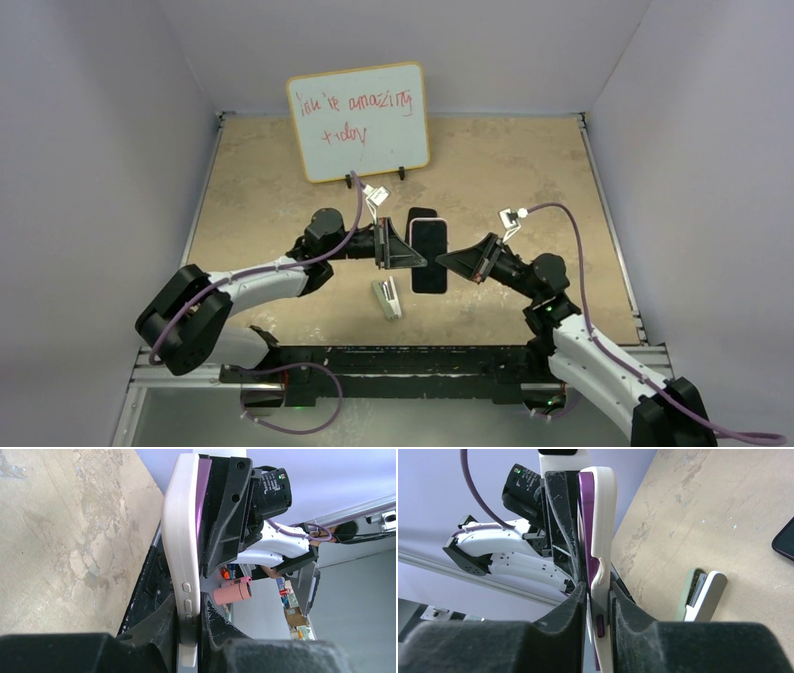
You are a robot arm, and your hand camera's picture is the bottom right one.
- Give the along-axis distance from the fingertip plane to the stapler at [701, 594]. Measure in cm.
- ~6.3cm
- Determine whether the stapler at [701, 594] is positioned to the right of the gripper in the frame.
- yes
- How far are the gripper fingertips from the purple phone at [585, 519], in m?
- ~0.058m
